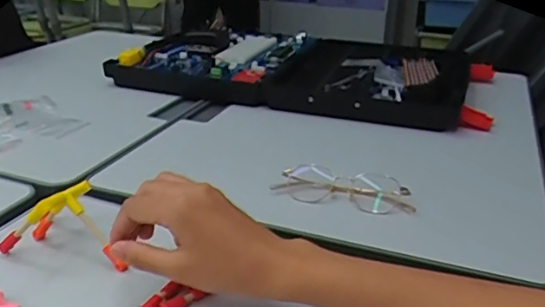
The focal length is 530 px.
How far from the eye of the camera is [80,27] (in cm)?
265.1

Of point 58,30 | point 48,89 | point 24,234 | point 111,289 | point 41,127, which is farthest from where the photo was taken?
point 58,30

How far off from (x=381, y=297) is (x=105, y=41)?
0.919 metres

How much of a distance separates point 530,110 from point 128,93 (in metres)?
0.714

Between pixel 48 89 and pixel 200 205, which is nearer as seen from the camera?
pixel 200 205

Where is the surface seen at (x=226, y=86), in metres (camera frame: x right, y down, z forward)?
(-0.073, -0.106, 0.840)

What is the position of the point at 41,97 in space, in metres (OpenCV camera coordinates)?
(-0.366, -0.089, 0.841)

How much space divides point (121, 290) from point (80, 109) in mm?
451

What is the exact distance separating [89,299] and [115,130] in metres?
0.359

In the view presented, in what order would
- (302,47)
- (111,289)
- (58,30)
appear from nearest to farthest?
1. (111,289)
2. (302,47)
3. (58,30)

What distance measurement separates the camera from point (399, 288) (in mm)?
358

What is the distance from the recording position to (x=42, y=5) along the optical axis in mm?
2363

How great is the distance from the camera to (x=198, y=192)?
1.233 ft

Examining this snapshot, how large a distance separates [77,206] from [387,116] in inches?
18.49

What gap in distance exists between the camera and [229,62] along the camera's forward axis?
0.907 m

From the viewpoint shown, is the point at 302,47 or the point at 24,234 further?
the point at 302,47

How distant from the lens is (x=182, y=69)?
875mm

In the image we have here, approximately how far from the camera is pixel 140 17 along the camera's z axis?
2791mm

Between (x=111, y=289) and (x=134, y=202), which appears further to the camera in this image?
(x=111, y=289)

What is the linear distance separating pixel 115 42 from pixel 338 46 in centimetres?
45.2

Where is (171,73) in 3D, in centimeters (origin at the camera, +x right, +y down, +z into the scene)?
(-16.5, -13.1, 86.6)

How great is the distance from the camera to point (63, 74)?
3.029 ft

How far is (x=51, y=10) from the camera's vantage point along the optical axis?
2348 mm
